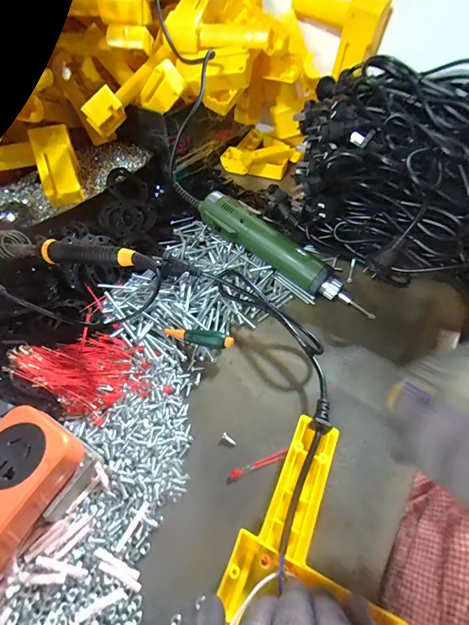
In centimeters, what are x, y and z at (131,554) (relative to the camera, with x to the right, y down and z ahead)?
(-7.5, 17.6, 22.5)

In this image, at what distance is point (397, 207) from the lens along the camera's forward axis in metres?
0.363

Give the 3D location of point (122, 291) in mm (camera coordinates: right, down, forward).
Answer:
(-133, -25, 369)

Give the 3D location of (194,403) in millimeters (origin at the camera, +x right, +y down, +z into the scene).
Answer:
(-39, 89, 303)

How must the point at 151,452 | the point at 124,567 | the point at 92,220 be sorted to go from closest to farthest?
the point at 124,567 < the point at 151,452 < the point at 92,220

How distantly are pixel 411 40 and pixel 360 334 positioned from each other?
0.506 m

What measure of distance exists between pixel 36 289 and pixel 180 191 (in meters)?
0.207

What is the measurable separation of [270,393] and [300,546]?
4.88 inches

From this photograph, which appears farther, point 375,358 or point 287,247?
point 287,247

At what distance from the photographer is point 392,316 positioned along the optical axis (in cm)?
36.3

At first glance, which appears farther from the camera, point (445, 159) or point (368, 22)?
point (368, 22)

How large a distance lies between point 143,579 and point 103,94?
0.483 metres

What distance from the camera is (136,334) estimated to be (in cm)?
33.0

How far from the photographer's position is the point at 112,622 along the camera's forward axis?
204mm

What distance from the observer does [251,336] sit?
13.82 inches

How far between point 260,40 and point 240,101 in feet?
0.448

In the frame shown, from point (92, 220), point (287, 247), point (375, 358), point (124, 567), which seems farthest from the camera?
point (92, 220)

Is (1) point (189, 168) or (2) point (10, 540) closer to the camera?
(2) point (10, 540)

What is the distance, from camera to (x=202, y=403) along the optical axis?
30.4 cm

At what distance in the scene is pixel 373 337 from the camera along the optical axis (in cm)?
34.7

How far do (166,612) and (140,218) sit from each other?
403 mm

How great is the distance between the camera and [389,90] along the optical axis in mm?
390

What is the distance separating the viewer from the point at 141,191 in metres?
0.443
